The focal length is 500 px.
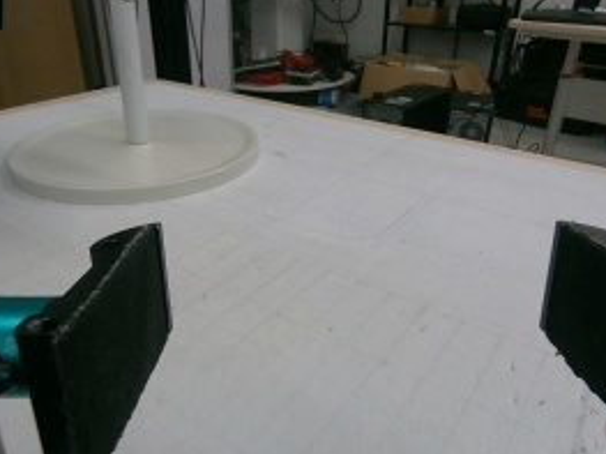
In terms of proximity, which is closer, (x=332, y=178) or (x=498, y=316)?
(x=498, y=316)

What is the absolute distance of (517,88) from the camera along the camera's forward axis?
105.51 inches

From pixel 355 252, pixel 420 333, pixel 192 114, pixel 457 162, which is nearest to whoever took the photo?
pixel 420 333

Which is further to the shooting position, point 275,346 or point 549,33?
point 549,33

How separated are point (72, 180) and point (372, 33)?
10.855ft

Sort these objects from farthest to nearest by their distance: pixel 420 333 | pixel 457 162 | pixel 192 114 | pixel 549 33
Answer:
pixel 549 33, pixel 192 114, pixel 457 162, pixel 420 333

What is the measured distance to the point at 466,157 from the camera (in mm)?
448

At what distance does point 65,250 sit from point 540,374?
264mm

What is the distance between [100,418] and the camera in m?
0.073

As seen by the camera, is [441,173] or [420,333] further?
[441,173]

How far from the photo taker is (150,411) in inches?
7.65

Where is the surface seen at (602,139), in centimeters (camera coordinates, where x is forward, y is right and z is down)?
(260.9, 156.6, -45.8)

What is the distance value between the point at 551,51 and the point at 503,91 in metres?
0.294

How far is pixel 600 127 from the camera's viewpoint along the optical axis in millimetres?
2620

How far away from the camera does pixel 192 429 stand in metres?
0.187

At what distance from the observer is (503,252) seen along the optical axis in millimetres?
305

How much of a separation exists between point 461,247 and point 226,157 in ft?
0.662

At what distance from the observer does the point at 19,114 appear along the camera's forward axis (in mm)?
550

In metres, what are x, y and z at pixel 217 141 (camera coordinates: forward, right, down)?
(0.444, -0.075, -0.075)

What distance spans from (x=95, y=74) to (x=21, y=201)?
6.124 ft

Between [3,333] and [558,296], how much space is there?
0.106 metres

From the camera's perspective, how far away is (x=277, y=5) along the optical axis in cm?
297.3

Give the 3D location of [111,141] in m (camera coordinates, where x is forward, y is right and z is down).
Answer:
(0.443, -0.169, -0.075)
